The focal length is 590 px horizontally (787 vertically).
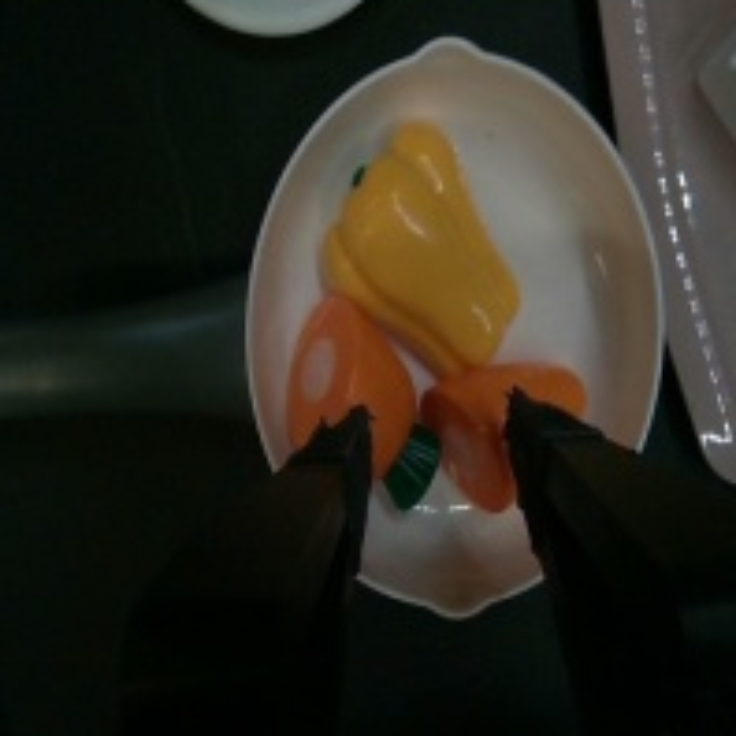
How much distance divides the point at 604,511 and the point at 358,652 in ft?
0.451

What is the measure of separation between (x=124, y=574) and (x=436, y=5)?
0.177 m

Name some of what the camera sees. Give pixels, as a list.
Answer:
- white pan (310, 187)

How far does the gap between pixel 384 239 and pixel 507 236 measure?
4.0 centimetres

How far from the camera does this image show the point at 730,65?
0.157m

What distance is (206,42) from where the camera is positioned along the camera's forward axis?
18.6 cm

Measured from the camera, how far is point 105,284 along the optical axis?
0.199 meters

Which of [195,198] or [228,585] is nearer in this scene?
[228,585]

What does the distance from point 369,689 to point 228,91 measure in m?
0.159

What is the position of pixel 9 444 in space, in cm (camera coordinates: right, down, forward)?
(-12.2, 1.9, 20.8)

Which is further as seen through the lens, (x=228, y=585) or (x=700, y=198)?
(x=700, y=198)

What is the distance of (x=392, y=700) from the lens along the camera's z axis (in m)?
0.209

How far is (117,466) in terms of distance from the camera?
0.677 ft

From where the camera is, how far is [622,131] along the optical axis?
172 mm

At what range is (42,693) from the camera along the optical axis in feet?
0.709

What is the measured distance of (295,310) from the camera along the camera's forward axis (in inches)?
6.84

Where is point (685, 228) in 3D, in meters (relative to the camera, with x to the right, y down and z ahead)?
(0.098, -0.032, 0.172)
